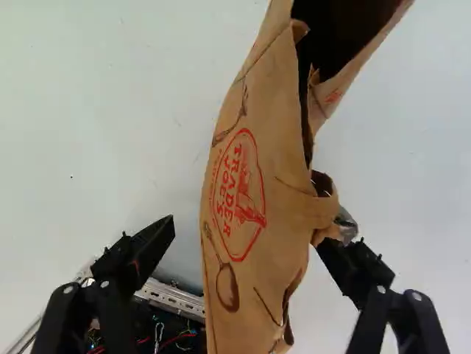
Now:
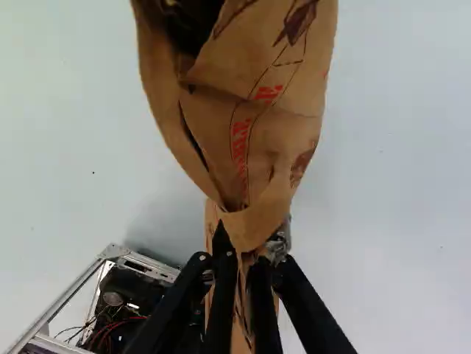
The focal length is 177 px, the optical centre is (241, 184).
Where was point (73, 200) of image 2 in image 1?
[52, 207]
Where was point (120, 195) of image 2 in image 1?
[103, 202]
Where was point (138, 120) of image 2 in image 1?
[119, 115]
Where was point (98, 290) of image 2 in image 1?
hidden
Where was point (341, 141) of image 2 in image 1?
[363, 141]
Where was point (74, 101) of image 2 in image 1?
[44, 93]
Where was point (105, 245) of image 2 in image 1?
[87, 258]
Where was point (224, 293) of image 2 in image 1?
on the gripper
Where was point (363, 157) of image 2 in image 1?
[389, 160]
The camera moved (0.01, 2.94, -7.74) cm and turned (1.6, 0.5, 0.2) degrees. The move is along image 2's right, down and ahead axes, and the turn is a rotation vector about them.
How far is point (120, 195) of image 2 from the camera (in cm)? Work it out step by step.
Match in image 1: (103, 202)
Lens distortion: small
Corrected for the turn = (103, 202) rotated by (-1.6, -0.5, -0.2) degrees = (100, 208)
Parallax in x = 100 - 120 = -20 px
Pixels from centre = 100 - 241 = -141 px
Depth = (focal length × move right - pixels from centre × move ahead) / parallax = (177 × 0.01 - (-141) × (-7.74)) / (-20) = (1.77 - 1091.34) / (-20) = -1089.57 / (-20) = 54.5 cm
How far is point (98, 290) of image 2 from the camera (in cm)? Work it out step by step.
Match in image 1: hidden, so can't triangulate
Estimated depth ≈ 55.8 cm
